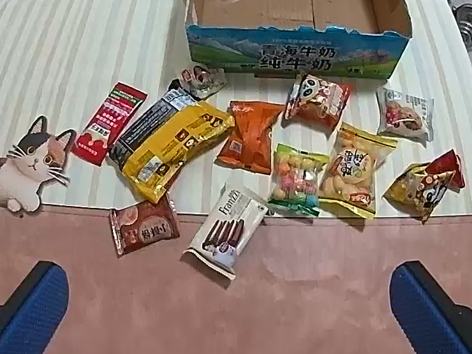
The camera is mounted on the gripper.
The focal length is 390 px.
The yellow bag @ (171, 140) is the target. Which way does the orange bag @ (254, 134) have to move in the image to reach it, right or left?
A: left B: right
A
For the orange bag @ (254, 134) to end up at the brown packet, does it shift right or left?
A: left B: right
A
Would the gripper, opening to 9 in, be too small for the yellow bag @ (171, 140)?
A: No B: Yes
A
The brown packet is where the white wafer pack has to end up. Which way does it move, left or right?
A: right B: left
B
